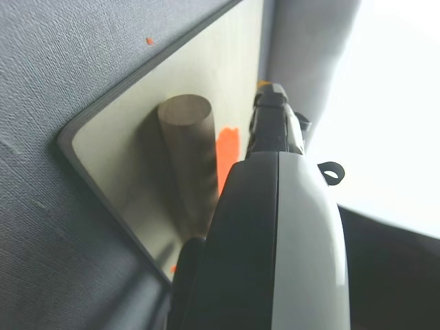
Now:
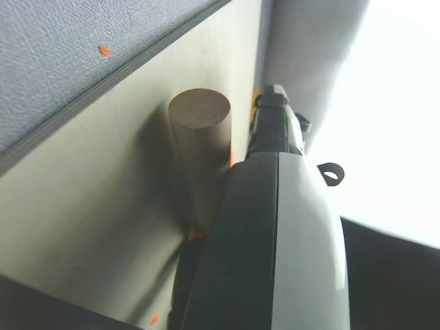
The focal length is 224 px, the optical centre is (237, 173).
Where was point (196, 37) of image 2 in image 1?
[209, 35]
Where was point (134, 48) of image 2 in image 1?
[166, 42]
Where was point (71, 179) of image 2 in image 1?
[128, 128]
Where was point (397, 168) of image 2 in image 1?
[394, 157]
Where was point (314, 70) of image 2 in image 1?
[313, 65]
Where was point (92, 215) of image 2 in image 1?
[137, 159]
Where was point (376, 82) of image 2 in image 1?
[371, 76]
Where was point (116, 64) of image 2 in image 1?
[155, 53]
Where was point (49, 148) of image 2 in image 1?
[118, 104]
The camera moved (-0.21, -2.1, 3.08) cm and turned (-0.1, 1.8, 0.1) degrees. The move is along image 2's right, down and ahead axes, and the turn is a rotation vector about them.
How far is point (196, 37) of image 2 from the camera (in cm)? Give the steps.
Match in image 1: (209, 35)
Lens distortion: small
Corrected for the turn = (209, 35) rotated by (0.1, -1.8, -0.1) degrees = (202, 34)
Disparity in x = 202 - 196 = 6 px, too small to triangulate
Estimated depth ≈ 10.5 cm
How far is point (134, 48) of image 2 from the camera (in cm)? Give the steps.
Match in image 1: (166, 42)
Lens distortion: small
Corrected for the turn = (166, 42) rotated by (0.1, -1.8, -0.1) degrees = (158, 40)
Disparity in x = 158 - 134 = 24 px
Pixels from centre = 158 - 237 = -79 px
Depth = (focal length × move right - pixels from centre × move ahead) / disparity = (224 × (-0.21) - (-79) × 3.08) / 24 = (-47.04 - (-243.32)) / 24 = 196.28 / 24 = 8.2 cm
